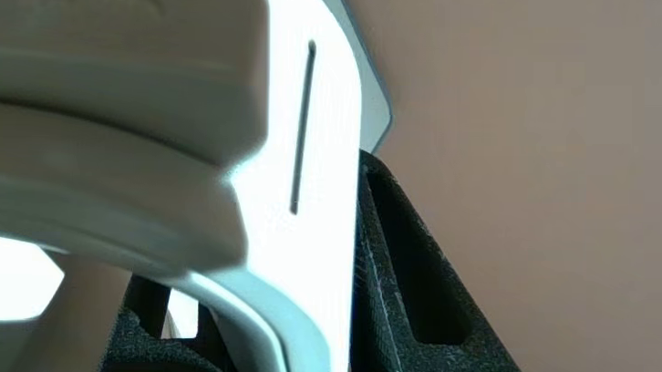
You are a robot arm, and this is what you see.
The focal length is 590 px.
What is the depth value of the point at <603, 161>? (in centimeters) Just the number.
47.5
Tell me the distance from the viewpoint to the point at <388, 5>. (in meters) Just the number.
0.458
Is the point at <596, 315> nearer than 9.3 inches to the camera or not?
no
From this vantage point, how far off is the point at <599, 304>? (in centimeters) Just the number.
57.5
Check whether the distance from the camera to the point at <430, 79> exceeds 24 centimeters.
yes
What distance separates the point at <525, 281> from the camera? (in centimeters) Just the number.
59.4
